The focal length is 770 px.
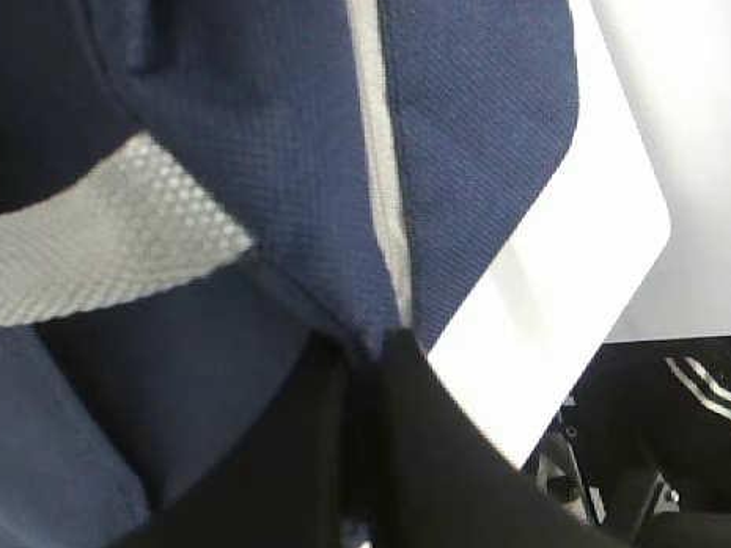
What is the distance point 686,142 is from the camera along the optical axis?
0.750m

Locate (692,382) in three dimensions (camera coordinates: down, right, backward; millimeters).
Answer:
(127, 385, -936)

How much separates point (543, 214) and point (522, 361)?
0.110 meters

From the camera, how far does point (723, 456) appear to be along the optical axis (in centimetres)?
94.1

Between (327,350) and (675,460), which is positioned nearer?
(327,350)

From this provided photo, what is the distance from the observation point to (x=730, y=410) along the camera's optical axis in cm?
91.1

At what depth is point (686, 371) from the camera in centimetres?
93.9

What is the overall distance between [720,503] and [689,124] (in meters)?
0.492

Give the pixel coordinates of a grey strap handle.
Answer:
(24, 258)

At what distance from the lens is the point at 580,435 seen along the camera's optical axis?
3.666ft

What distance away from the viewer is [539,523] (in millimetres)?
71

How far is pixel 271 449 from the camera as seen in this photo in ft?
0.280

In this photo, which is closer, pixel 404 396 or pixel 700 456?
pixel 404 396

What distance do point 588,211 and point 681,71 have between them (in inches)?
9.38

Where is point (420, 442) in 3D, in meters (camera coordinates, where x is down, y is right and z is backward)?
(0.018, 0.006, -0.087)

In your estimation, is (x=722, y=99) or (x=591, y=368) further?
(x=591, y=368)

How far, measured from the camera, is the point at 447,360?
433 mm

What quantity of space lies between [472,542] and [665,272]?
817mm
